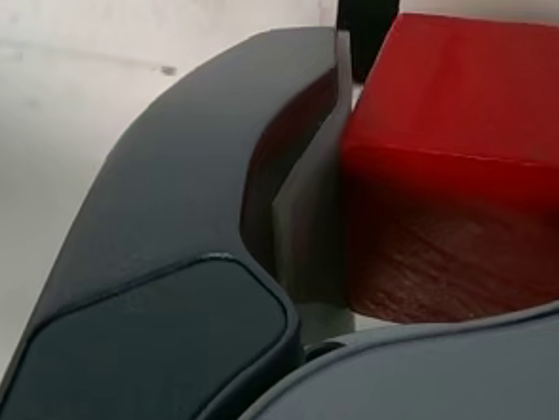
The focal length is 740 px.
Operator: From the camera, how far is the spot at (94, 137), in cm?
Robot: 25.9 centimeters.
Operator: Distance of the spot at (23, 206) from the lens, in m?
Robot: 0.283 meters.
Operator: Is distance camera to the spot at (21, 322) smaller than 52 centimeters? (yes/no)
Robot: Yes.
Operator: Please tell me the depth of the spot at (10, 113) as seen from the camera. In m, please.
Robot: 0.262 meters.
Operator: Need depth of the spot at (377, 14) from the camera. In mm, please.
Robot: 214 millimeters.
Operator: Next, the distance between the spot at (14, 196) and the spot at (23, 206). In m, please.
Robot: 0.005 meters.
